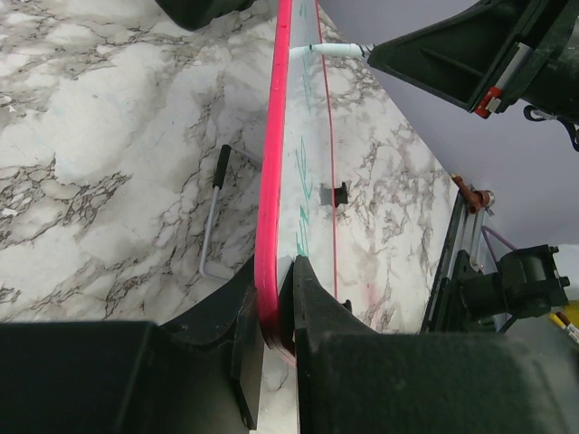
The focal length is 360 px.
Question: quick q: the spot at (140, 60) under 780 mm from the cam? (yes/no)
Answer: Yes.

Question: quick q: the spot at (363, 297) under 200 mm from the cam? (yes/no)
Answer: No.

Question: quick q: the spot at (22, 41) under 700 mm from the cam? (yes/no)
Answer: Yes.

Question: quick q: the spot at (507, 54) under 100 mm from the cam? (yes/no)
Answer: No.

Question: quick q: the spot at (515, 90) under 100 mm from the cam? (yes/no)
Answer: No.

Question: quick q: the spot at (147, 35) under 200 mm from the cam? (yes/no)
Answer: No.

